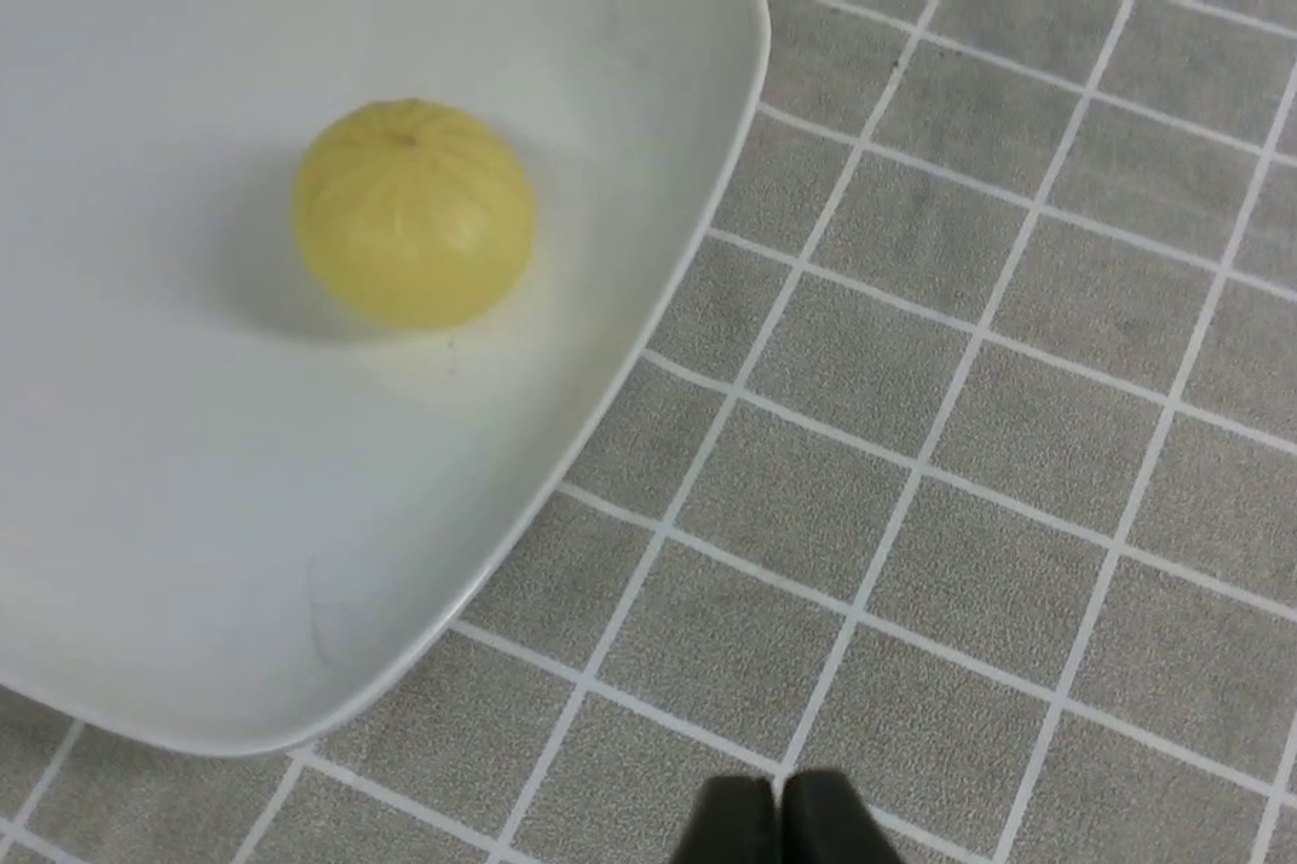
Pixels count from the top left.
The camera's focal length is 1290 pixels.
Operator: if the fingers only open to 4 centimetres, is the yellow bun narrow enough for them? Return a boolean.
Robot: false
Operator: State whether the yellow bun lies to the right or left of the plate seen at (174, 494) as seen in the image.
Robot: right
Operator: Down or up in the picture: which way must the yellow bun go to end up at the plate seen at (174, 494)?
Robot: down
